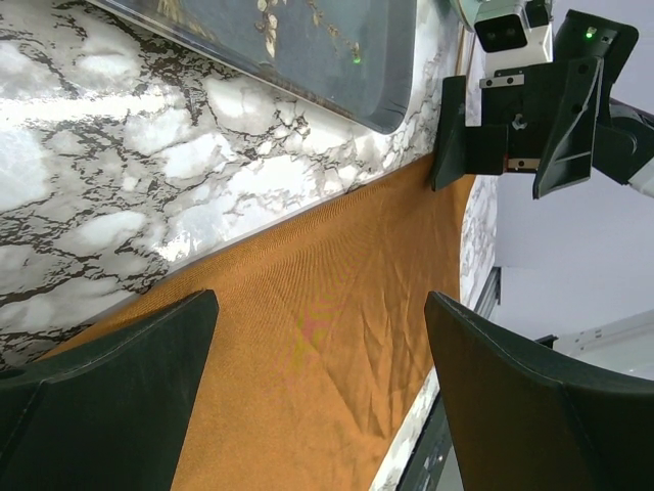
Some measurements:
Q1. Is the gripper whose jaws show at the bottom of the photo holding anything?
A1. Nothing clearly held between its jaws.

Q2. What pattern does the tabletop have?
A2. White and grey marble with dark veins.

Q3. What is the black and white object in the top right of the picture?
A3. It is another robot arm with a black gripper.

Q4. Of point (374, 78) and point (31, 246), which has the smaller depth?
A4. point (31, 246)

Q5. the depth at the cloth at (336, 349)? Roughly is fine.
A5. 250 mm

